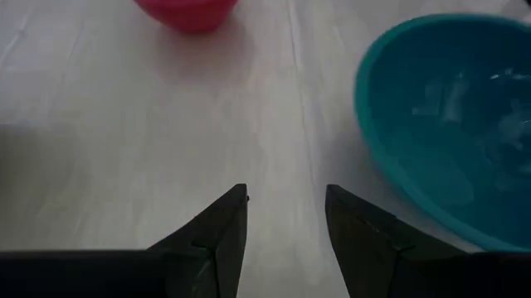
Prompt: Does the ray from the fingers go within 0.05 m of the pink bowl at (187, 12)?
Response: no

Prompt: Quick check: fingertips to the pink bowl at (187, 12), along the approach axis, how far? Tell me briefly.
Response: Looks like 0.158 m.

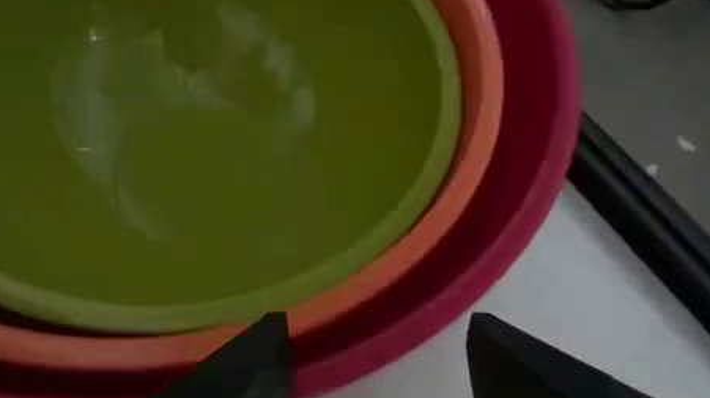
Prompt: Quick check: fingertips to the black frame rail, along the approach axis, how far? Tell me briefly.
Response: Looks like 0.130 m.

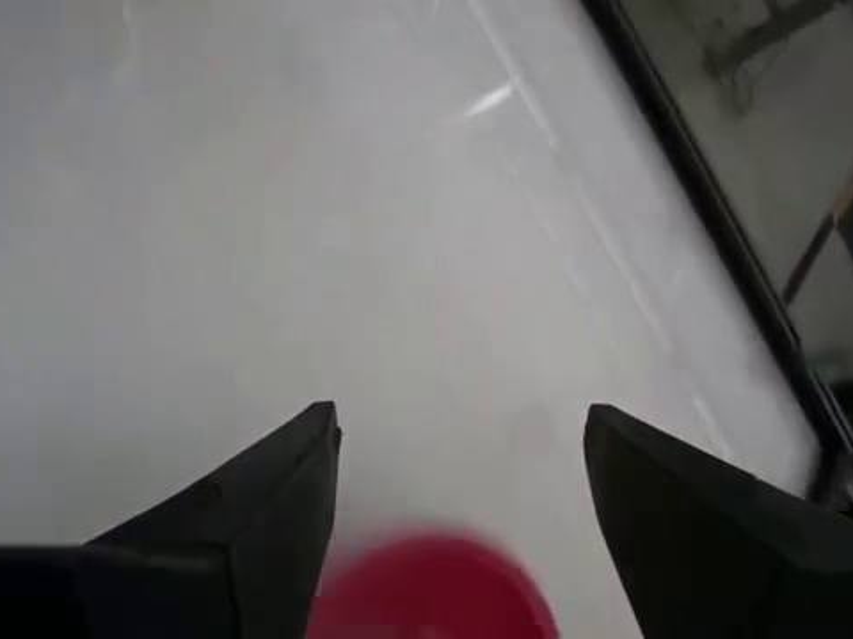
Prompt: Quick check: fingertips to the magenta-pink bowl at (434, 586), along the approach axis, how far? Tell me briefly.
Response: Looks like 0.085 m.

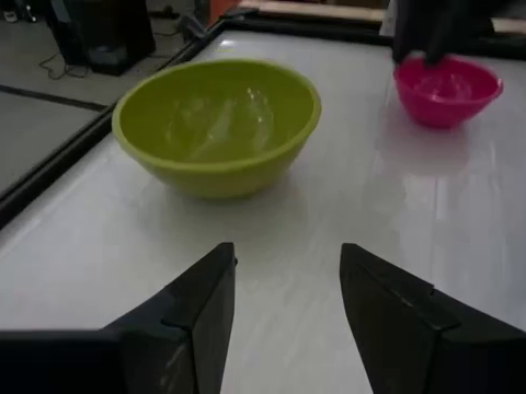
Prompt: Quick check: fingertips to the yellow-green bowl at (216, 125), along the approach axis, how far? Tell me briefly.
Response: Looks like 0.294 m.

